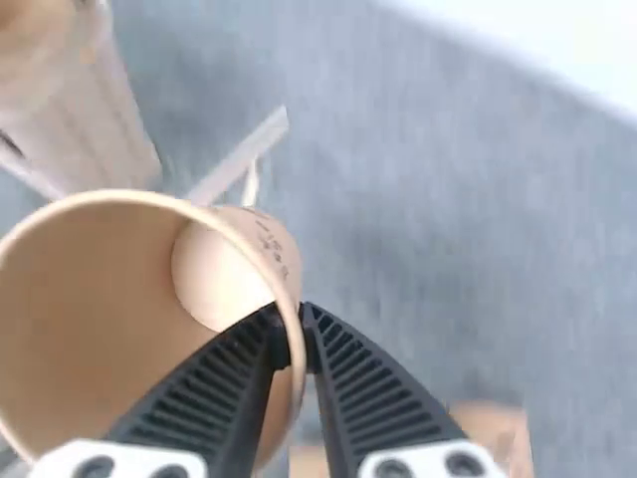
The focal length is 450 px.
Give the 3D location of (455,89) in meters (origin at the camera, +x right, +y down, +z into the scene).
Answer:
(0.131, -0.134, 0.419)

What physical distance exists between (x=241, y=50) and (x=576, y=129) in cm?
31.9

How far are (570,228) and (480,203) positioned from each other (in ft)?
0.281

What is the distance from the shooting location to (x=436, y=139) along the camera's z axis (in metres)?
0.401

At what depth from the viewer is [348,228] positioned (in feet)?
1.197

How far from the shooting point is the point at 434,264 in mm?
369

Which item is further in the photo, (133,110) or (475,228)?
(475,228)

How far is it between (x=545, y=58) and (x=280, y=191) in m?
0.302

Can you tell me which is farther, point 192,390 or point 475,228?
point 475,228

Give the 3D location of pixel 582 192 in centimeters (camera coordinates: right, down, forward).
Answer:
(24.4, -3.8, 41.2)

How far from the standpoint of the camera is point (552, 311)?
376 millimetres

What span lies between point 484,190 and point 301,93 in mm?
180

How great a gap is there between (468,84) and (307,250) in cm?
22.4

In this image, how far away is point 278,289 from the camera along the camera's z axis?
0.113m

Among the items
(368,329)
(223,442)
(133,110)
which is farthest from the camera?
(368,329)

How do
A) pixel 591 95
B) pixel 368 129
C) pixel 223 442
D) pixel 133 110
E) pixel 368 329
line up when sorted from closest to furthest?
1. pixel 223 442
2. pixel 133 110
3. pixel 368 329
4. pixel 368 129
5. pixel 591 95

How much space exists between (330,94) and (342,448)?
35.6 cm

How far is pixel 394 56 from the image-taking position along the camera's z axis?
16.47 inches

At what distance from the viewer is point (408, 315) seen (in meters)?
0.355

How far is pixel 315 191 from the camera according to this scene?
369mm

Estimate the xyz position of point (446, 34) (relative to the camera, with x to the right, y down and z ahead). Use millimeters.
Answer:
(127, -191, 435)

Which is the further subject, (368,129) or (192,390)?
(368,129)

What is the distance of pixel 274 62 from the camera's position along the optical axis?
39.7 centimetres
